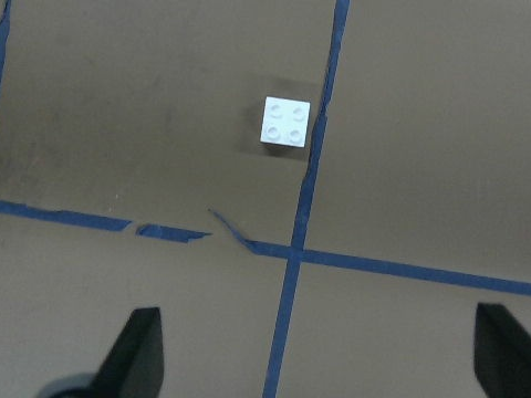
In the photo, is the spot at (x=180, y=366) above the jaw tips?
No.
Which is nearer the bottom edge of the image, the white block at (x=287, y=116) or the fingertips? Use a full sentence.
The fingertips are closer to the bottom edge than the white block at (x=287, y=116).
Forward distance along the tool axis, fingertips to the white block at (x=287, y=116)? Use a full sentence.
The approach-axis offset between the TCP and the white block at (x=287, y=116) is 20.9 cm.
